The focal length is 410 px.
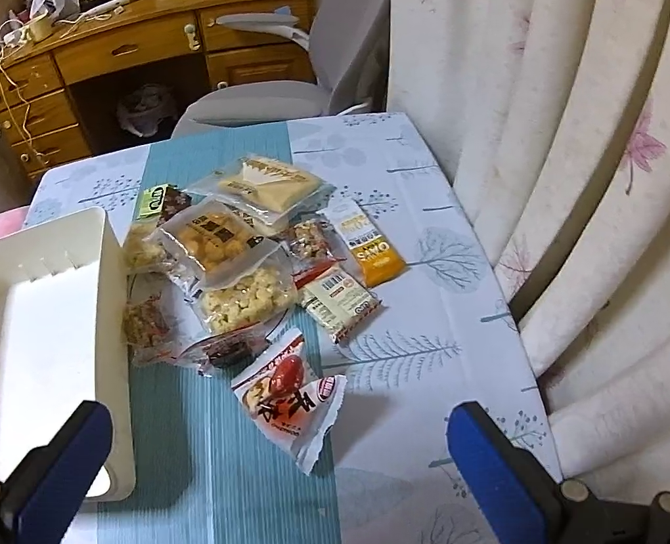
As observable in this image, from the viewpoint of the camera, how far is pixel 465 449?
4.26 inches

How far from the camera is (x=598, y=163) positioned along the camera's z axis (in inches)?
10.99

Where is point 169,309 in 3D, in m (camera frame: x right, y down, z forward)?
(-0.179, 0.040, 0.411)

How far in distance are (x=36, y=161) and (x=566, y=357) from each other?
5.474ft

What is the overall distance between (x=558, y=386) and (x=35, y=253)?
64.3 cm

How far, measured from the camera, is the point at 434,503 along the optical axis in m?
0.308

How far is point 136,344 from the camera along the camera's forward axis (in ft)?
1.202

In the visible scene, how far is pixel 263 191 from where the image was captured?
0.477 metres

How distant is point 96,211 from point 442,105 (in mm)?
523

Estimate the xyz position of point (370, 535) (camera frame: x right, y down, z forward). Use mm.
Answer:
(37, 223, 290)

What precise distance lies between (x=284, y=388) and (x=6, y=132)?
1.481 meters

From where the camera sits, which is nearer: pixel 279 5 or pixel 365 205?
pixel 365 205

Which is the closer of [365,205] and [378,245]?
[378,245]

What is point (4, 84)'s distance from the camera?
903mm

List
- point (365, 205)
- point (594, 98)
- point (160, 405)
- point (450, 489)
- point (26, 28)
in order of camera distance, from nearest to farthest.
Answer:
point (594, 98), point (450, 489), point (160, 405), point (365, 205), point (26, 28)

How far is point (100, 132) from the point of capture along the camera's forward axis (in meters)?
1.295

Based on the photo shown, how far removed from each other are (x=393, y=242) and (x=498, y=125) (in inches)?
7.72

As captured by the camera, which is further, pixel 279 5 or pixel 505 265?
pixel 279 5

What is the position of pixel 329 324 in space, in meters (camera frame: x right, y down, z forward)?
(-0.005, 0.051, 0.392)

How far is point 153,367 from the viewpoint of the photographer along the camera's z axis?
0.369m

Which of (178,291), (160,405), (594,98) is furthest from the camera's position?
(178,291)

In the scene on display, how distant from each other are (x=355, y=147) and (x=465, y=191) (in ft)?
0.572

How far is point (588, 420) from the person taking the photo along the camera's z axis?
0.312 meters
